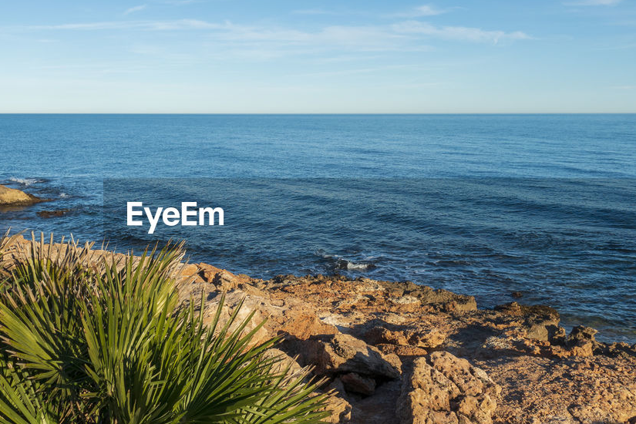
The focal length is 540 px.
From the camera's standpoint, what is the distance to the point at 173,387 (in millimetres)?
4010

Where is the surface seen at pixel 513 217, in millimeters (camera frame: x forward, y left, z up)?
(36963, -12449, -385)

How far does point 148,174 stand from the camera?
6394cm

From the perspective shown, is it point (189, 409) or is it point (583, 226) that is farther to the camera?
point (583, 226)

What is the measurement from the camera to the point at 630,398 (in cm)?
1142

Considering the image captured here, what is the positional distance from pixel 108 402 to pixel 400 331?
11.6m

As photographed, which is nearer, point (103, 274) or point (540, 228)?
point (103, 274)

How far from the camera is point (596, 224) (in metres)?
34.9

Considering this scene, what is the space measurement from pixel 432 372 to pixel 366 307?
9.05 metres

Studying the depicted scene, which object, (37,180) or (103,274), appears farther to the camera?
(37,180)

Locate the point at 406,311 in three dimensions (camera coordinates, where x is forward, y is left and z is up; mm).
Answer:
(19100, -2970, -3429)

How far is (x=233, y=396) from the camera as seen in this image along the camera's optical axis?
3.95 metres

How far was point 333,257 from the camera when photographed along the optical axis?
27.7 meters

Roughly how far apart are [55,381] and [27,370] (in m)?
0.28

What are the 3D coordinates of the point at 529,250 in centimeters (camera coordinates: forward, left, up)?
(2913, -1060, -199)

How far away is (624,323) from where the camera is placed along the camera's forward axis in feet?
65.4

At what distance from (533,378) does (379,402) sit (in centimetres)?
354

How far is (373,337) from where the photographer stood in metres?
14.3

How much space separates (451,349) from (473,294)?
8.15 metres

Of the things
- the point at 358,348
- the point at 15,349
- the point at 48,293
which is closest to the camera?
the point at 15,349

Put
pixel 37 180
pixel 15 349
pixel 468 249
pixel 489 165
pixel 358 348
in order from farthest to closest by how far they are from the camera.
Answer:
pixel 489 165 → pixel 37 180 → pixel 468 249 → pixel 358 348 → pixel 15 349

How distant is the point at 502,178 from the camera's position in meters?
54.5

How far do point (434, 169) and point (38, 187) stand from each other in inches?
1620
